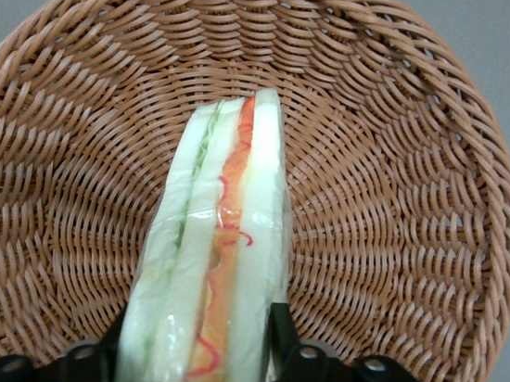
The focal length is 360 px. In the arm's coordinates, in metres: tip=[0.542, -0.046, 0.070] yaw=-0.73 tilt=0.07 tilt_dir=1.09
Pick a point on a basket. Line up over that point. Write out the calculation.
Basket: pixel (48, 161)
Where the gripper would land: (208, 319)
Gap right in the image ≈ -0.098 m
Gap up in the image ≈ 0.073 m
Image right, in the arm's axes = (cos(yaw), sin(yaw)) = (cos(-0.73), sin(-0.73)) = (0.745, -0.667)
Image up, in the arm's axes = (-sin(yaw), cos(yaw)) = (0.667, 0.745)
Move = gap right × image right + gap up × image up = -0.098 × (0.745, -0.667) + 0.073 × (0.667, 0.745) = (-0.024, 0.120) m
New position = tip + move = (0.542, -0.046) + (-0.024, 0.120) = (0.518, 0.074) m
Distance to move = √((-0.024)² + 0.120²) = 0.122 m
Lined up to begin with (within 0.02 m)? 0.122 ≥ 0.02, so no
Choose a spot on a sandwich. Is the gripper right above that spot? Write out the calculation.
Sandwich: pixel (215, 273)
Where the gripper would land: (208, 319)
Gap right in the image ≈ 0.004 m
Gap up in the image ≈ 0.028 m
Image right, in the arm's axes = (cos(yaw), sin(yaw)) = (cos(-0.73), sin(-0.73)) = (0.745, -0.667)
Image up, in the arm's axes = (-sin(yaw), cos(yaw)) = (0.667, 0.745)
Move = gap right × image right + gap up × image up = 0.004 × (0.745, -0.667) + 0.028 × (0.667, 0.745) = (0.022, 0.018) m
New position = tip + move = (0.542, -0.046) + (0.022, 0.018) = (0.564, -0.028) m
Distance to move = √(0.022² + 0.018²) = 0.028 m
Lined up (within 0.02 m)? 0.028 ≥ 0.02, so no
